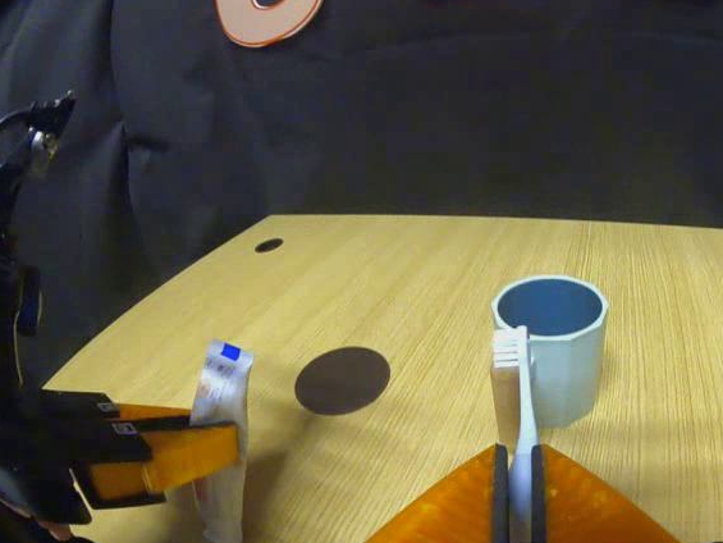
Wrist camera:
Please report the distance between the lens and the spot at pixel (262, 210). Answer: ~85 cm
Straight-line distance, the spot at pixel (506, 31) to the spot at pixel (710, 158)? Answer: ~32 cm
From the camera, how far is the spot at pixel (375, 265)? Answer: ~56 cm
Could you figure out which of the spot at pixel (506, 31) and the spot at pixel (556, 524) is farther away? Answer: the spot at pixel (506, 31)
